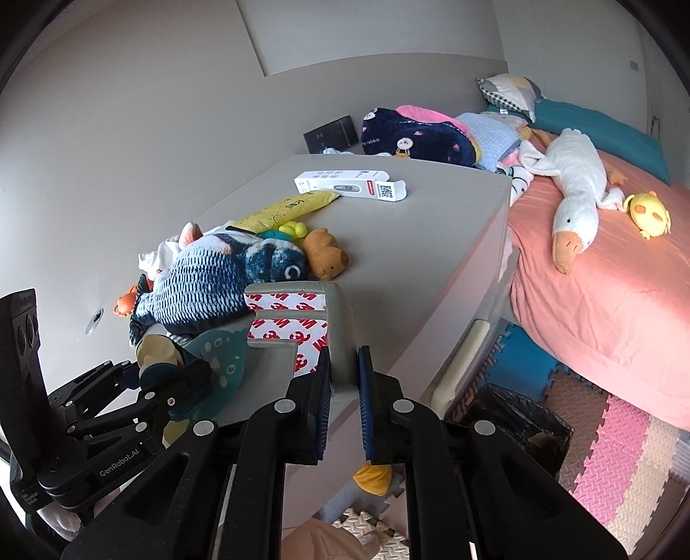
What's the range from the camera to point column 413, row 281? approx. 20.9cm
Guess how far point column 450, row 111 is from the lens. approx. 98.8cm
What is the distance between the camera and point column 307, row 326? approx. 14.9cm
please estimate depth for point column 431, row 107 approx. 88.0cm
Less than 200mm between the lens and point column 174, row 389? yes
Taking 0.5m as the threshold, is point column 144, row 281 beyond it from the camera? no
